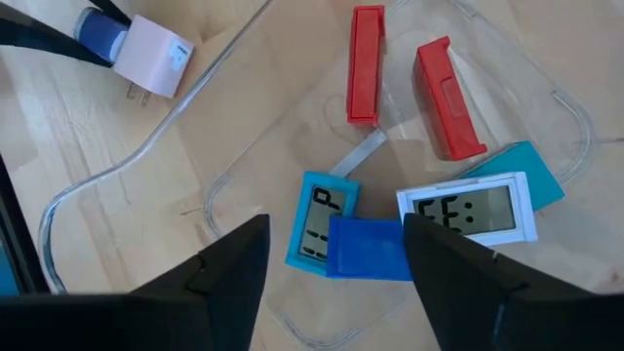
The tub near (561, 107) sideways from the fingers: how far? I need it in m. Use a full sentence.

Seen from the wrist camera, the tub near (561, 107) is offset from the fingertips by 0.131 m to the right.

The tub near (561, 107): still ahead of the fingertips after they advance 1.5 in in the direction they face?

yes

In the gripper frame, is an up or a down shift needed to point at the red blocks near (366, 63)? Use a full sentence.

To aim directly at the red blocks near (366, 63), the end effector must shift, in its own frame, up.

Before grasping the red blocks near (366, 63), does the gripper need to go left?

no

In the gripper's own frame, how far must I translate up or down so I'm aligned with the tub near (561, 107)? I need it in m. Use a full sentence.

For the arm to point straight at the tub near (561, 107), its up/down shift in the tool frame is 0.028 m up.

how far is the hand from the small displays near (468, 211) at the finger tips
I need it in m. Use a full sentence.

The gap from the gripper tips to the small displays near (468, 211) is around 0.084 m.

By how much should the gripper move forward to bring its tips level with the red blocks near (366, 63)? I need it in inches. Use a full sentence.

Only counting the approach direction, the red blocks near (366, 63) is forward of the fingertip plane by 3.1 in.

